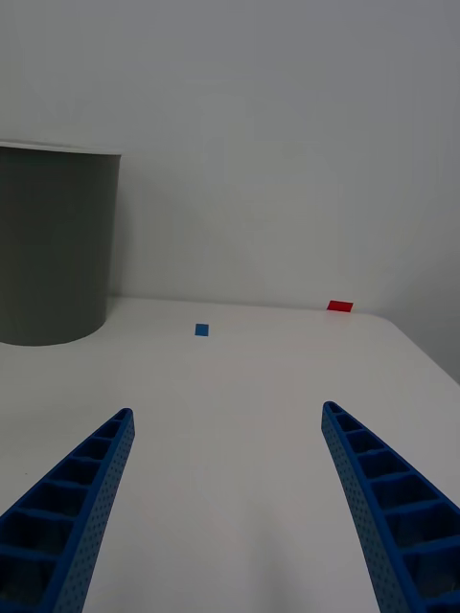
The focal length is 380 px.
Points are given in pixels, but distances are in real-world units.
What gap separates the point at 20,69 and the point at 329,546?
635mm

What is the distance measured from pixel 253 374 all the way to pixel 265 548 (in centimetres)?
22.2

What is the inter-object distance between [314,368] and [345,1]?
48.0 centimetres

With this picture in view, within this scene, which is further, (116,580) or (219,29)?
(219,29)

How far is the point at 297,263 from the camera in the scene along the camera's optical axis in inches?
25.20

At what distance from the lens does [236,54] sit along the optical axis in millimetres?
501

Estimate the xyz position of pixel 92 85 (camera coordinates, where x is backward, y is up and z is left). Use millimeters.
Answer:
(-504, 303, 181)

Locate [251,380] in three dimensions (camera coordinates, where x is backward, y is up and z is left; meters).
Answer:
(-0.446, -0.084, -0.030)

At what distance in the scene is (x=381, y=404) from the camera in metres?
0.430

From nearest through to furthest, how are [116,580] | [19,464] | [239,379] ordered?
1. [116,580]
2. [19,464]
3. [239,379]

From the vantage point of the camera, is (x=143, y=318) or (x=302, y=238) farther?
(x=302, y=238)

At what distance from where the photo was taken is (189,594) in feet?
0.733

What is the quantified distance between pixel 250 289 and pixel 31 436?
416mm

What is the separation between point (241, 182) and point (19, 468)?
465mm

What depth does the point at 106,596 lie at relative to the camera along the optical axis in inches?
8.57

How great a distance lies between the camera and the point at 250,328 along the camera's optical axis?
22.80 inches

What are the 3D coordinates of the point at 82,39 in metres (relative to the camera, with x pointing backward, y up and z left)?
(-0.482, 0.350, 0.186)

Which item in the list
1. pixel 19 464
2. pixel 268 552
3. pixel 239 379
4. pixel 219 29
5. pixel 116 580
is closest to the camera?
pixel 116 580

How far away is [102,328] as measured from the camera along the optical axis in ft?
1.717

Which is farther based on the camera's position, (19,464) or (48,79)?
(48,79)

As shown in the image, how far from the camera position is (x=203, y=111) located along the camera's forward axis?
0.527 m

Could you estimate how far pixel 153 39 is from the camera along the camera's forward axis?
48.7cm

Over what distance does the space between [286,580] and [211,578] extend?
1.88 inches
